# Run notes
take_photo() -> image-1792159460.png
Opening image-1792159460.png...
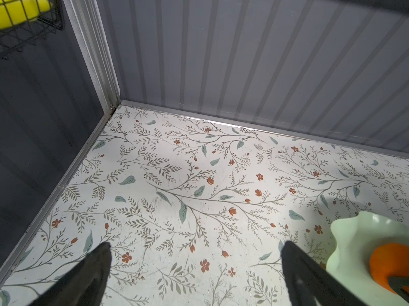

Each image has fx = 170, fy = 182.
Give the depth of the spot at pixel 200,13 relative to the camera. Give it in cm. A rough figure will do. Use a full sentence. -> Looking through the camera, the spot at pixel 200,13 is about 35cm away.
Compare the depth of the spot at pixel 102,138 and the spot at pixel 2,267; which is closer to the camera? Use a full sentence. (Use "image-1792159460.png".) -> Measured from the camera, the closer of the spot at pixel 102,138 and the spot at pixel 2,267 is the spot at pixel 2,267.
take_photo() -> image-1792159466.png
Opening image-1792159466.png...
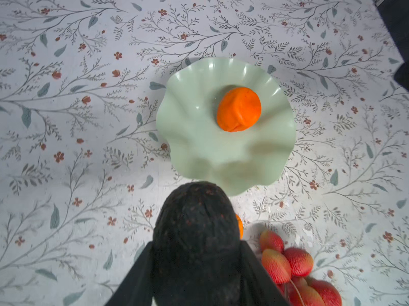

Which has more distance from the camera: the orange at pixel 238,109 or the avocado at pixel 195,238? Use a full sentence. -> Depth comparison of the avocado at pixel 195,238 and the orange at pixel 238,109: the farther is the orange.
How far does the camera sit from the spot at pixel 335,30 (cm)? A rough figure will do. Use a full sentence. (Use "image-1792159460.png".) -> The spot at pixel 335,30 has a depth from the camera of 35cm.
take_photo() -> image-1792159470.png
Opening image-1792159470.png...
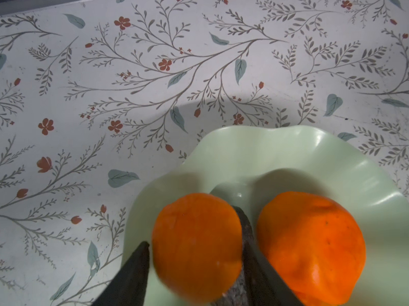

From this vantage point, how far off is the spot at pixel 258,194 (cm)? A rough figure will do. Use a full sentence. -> The spot at pixel 258,194 has a depth from the camera of 17cm.
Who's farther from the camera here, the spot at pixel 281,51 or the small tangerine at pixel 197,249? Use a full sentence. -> Between the spot at pixel 281,51 and the small tangerine at pixel 197,249, the object deeper in the scene is the spot at pixel 281,51.
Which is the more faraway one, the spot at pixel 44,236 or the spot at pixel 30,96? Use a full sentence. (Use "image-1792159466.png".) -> Measured from the camera, the farther of the spot at pixel 44,236 and the spot at pixel 30,96 is the spot at pixel 30,96.
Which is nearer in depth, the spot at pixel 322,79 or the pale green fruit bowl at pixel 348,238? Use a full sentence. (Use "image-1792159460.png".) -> Of the spot at pixel 322,79 and the pale green fruit bowl at pixel 348,238, the camera is closer to the pale green fruit bowl at pixel 348,238.
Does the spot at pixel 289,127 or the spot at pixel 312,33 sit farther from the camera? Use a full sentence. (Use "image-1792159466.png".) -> Looking at the spot at pixel 289,127 and the spot at pixel 312,33, the one further back is the spot at pixel 312,33.
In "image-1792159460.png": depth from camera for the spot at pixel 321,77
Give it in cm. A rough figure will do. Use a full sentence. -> Measured from the camera, the spot at pixel 321,77 is 42cm away.
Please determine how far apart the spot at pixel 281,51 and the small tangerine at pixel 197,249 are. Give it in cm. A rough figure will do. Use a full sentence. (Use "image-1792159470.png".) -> Going straight from the spot at pixel 281,51 to the small tangerine at pixel 197,249 covers 24cm.
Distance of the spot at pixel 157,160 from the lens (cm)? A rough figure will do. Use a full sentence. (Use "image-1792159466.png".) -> Measured from the camera, the spot at pixel 157,160 is 30cm away.
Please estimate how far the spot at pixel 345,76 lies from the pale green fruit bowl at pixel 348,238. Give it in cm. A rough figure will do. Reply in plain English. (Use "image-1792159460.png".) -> Straight-line distance, the spot at pixel 345,76 to the pale green fruit bowl at pixel 348,238: 33cm.
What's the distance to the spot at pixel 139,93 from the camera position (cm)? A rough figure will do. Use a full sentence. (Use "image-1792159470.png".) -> The camera sees the spot at pixel 139,93 at a depth of 19cm.
